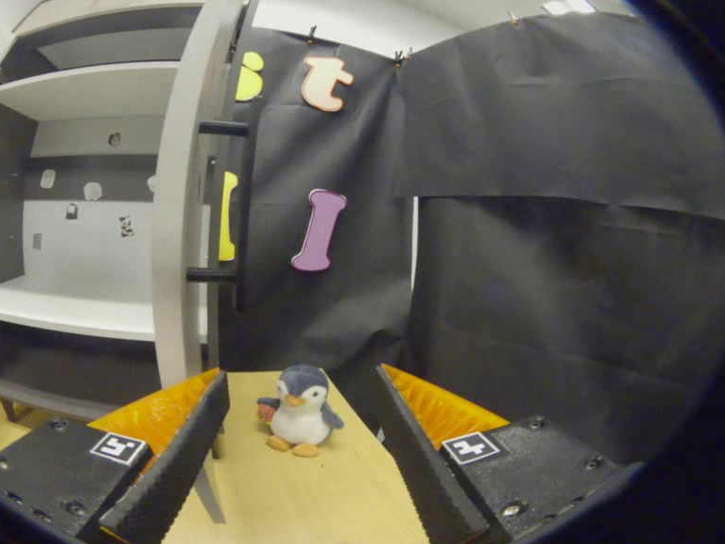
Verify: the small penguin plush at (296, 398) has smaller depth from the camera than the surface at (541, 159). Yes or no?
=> Yes
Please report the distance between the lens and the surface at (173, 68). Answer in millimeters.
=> Roughly 270 mm
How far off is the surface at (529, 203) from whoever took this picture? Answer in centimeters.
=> Roughly 71.0 cm
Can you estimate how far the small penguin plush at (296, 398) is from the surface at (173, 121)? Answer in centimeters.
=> Roughly 55.5 cm
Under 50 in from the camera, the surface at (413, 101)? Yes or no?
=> Yes
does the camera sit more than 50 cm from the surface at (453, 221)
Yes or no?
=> Yes
